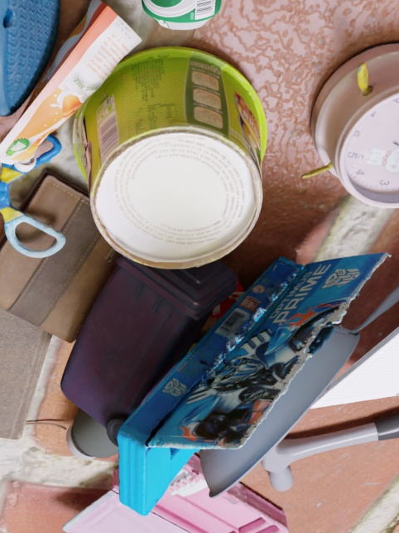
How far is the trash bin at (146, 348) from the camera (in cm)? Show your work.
Edge pixels: (221, 261), (100, 424)
Physical size ~ 17.0 cm
Apparent size = sqrt((221 - 100)**2 + (424 - 261)**2) = 203 px
Focal length ~ 760 px
Distance = focal length * physical size / apparent size = 760 * 17.0 / 203 = 63.6 cm
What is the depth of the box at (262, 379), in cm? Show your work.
Edge pixels: (374, 253), (138, 513)
Physical size ~ 27.4 cm
Apparent size = sqrt((374 - 138)**2 + (513 - 253)**2) = 351 px
Distance = focal length * physical size / apparent size = 760 * 27.4 / 351 = 59.3 cm
